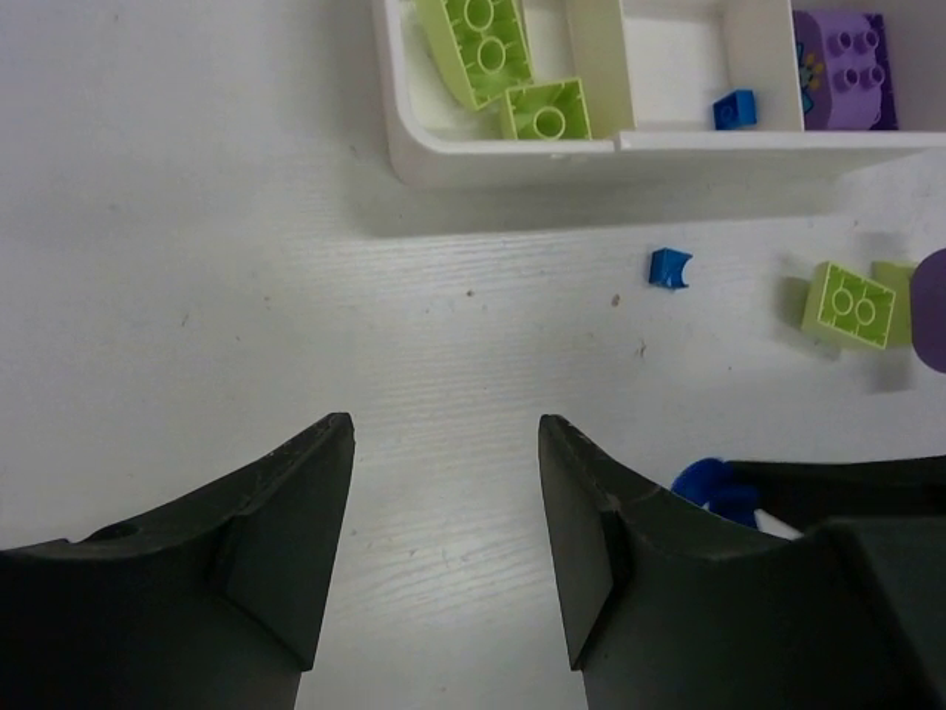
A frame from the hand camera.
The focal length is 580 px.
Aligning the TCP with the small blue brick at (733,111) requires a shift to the right.
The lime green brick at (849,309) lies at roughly 28.4 cm from the camera.
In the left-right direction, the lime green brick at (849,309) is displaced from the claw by 19.1 cm right.
